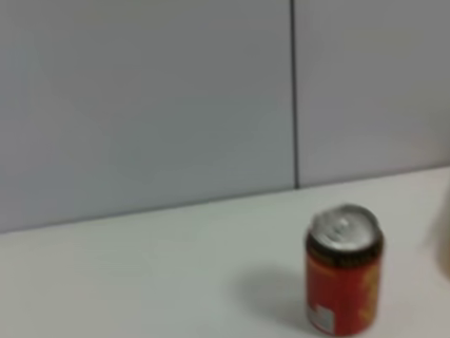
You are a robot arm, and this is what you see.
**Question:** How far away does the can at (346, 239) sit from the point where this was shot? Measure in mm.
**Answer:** 495

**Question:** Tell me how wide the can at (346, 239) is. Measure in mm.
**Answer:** 58

